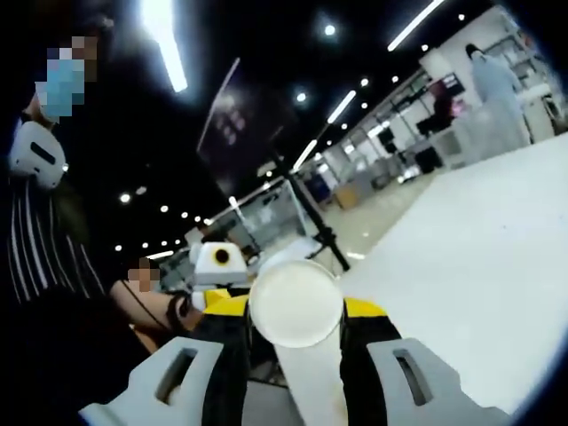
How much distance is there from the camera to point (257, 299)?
9.4 cm

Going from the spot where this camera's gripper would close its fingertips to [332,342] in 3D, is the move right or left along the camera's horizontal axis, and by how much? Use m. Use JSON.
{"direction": "right", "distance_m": 0.079}

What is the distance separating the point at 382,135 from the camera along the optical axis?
399.1 cm

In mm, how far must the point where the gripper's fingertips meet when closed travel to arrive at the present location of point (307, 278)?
34

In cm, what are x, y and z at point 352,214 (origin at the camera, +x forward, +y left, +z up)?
(479.1, -155.1, 4.5)

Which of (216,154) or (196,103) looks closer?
(216,154)

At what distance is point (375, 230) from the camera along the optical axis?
3010mm

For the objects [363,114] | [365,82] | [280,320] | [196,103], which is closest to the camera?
[280,320]

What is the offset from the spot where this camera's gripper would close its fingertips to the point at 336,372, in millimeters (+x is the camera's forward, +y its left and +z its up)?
(138, -72, -248)

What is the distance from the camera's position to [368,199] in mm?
5061

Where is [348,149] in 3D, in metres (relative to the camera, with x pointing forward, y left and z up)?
(5.119, -1.597, 1.943)

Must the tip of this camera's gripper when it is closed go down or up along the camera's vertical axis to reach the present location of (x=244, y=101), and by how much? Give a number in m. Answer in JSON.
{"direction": "up", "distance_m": 0.447}

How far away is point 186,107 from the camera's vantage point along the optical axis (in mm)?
1982

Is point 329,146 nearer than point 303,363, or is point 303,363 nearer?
point 303,363

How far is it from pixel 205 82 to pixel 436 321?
2.830 metres

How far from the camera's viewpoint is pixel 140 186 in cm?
270.0

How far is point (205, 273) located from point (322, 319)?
0.661ft

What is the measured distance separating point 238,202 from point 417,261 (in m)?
5.735

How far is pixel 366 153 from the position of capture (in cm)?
498.4

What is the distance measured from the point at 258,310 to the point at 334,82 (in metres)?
4.225

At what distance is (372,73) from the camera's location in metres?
3.136

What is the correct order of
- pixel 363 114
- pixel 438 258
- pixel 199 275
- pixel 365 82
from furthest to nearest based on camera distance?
pixel 363 114 > pixel 365 82 > pixel 438 258 > pixel 199 275

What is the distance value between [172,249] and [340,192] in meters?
5.498

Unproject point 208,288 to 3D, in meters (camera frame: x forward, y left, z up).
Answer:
(0.227, 0.118, -0.100)

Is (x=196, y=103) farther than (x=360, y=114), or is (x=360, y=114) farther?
(x=360, y=114)

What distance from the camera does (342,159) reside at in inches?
206.95

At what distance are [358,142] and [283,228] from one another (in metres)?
3.553
